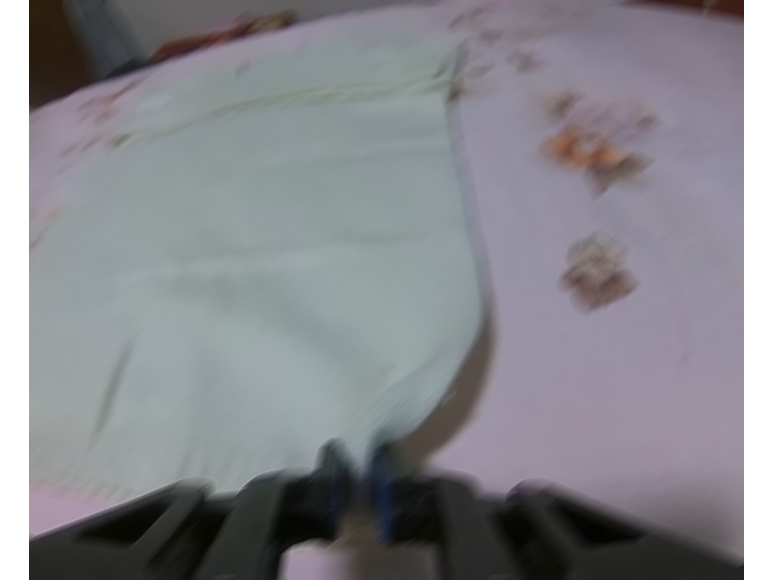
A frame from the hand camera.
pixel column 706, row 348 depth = 190 mm.
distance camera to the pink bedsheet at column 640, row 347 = 198 mm.
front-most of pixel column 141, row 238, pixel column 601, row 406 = Pixel column 601, row 406.
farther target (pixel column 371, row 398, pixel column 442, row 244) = Pixel column 442, row 244.
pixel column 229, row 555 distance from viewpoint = 61 mm.
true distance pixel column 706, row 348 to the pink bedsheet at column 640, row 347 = 38 mm.
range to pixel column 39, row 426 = 199 mm.
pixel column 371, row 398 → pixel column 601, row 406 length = 99 mm.
